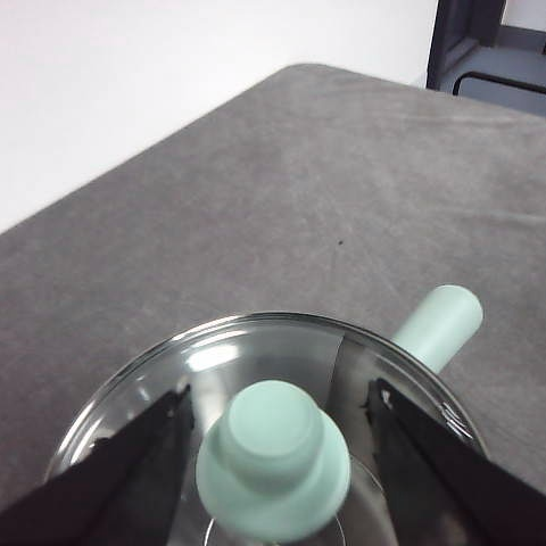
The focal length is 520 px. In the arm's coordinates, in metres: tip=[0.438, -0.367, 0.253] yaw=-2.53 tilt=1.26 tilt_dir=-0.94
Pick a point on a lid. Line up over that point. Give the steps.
Lid: pixel (331, 357)
Spot straight below the gripper: (294, 495)
Error right in the picture ≈ 0.017 m
Error up in the picture ≈ 0.083 m
Picture right, in the arm's axes = (cos(yaw), sin(yaw)) = (cos(-2.53), sin(-2.53)) = (-0.819, -0.574)
Picture up, in the arm's axes = (-sin(yaw), cos(yaw)) = (0.574, -0.819)
Move = error right × picture right + error up × picture up = 0.017 × (-0.819, -0.574) + 0.083 × (0.574, -0.819) = (0.034, -0.078) m
New position = tip + move = (0.438, -0.367) + (0.034, -0.078) = (0.472, -0.445) m
Length of the move = √(0.034² + (-0.078)²) = 0.085 m
Lined up before the move (within 0.02 m)? 0.085 ≥ 0.02, so no
